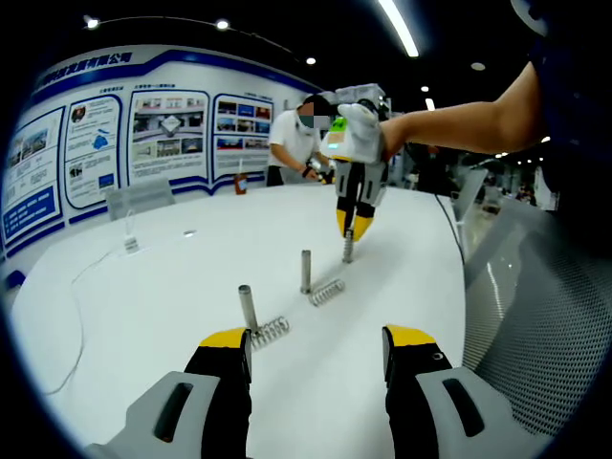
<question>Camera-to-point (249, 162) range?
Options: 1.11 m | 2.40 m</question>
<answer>2.40 m</answer>
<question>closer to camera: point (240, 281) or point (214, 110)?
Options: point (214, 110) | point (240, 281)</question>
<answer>point (240, 281)</answer>
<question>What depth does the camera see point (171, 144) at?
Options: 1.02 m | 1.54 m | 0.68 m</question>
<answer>1.54 m</answer>
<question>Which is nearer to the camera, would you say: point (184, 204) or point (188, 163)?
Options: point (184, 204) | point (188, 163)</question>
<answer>point (184, 204)</answer>
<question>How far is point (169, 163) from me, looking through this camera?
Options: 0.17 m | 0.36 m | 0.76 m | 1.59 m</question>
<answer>1.59 m</answer>
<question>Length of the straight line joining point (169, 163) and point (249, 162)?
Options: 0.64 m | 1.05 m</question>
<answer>1.05 m</answer>
